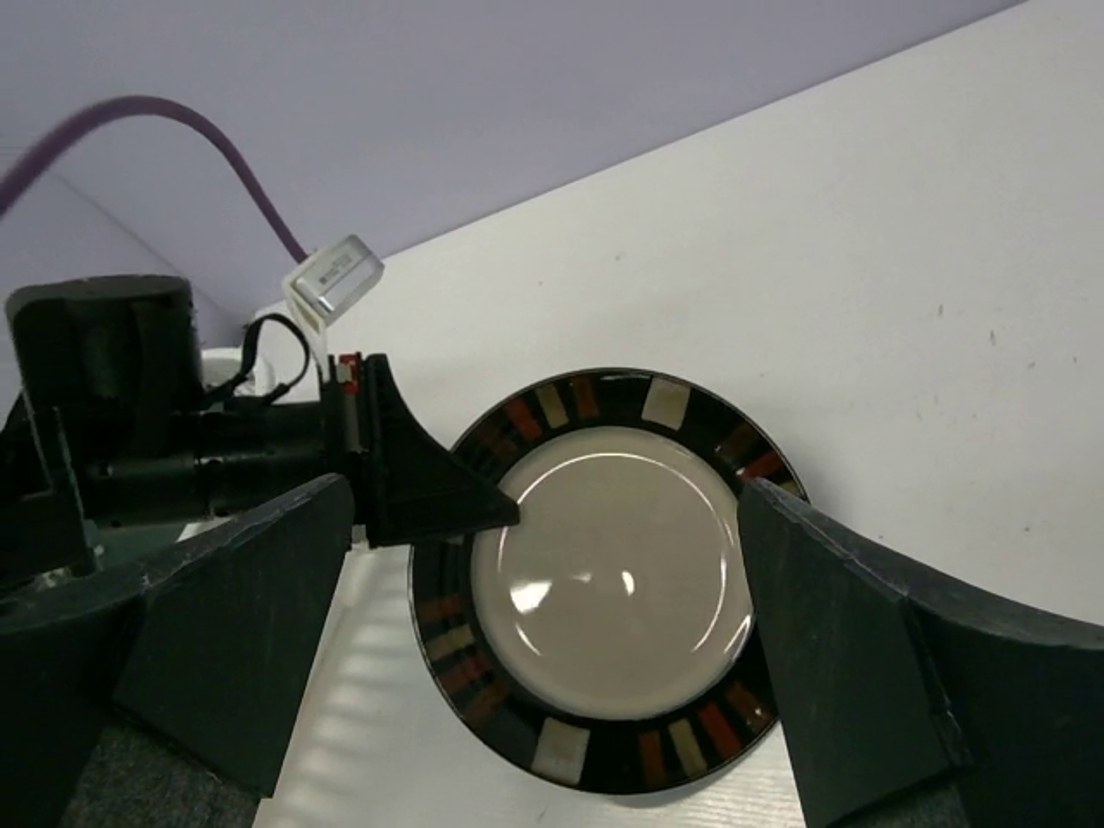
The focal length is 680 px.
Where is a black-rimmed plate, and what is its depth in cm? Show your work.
Position in the image: (589, 637)
Endpoints: (575, 787), (626, 371)
Size in pixels = √((626 − 575)² + (787 − 371)²) = 419 px
Physical size ≈ 21.1 cm
Depth = focal length × physical size ÷ size in pixels = 680 × 21.1 ÷ 419 = 34.2 cm
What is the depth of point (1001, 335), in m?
0.396
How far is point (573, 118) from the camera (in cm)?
67.2
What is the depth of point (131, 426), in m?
0.299
